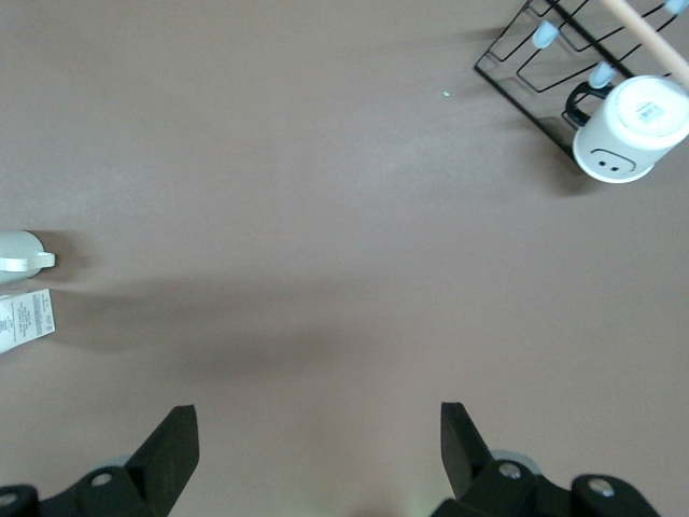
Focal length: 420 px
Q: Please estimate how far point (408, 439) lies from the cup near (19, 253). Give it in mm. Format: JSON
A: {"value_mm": 642}
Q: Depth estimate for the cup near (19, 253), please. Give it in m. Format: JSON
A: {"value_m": 0.593}
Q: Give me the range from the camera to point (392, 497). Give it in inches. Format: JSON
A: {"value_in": 26.4}
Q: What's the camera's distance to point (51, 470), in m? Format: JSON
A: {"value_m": 0.701}
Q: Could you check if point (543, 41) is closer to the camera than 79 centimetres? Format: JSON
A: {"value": true}
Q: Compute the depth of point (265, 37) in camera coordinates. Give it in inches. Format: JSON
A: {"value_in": 23.4}
